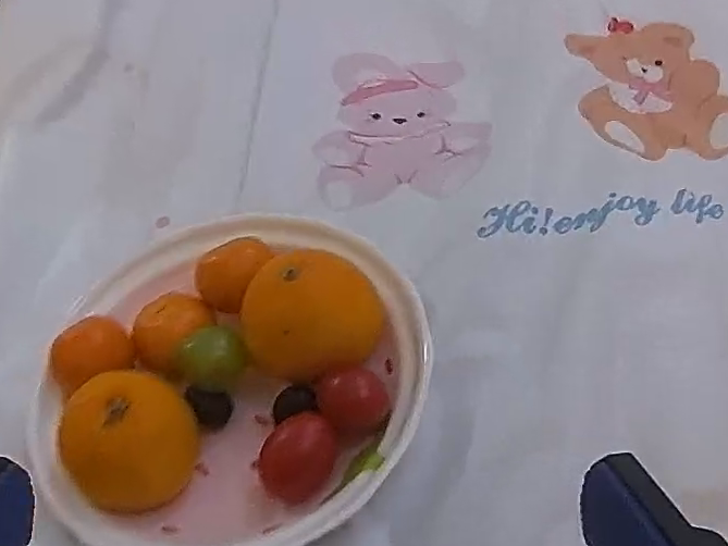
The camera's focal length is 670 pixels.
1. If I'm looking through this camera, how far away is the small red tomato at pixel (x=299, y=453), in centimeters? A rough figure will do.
27
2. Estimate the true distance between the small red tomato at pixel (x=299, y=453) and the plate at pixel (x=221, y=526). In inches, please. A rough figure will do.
2
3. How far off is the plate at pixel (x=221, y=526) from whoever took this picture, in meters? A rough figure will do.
0.27
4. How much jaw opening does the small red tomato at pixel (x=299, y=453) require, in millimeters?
30
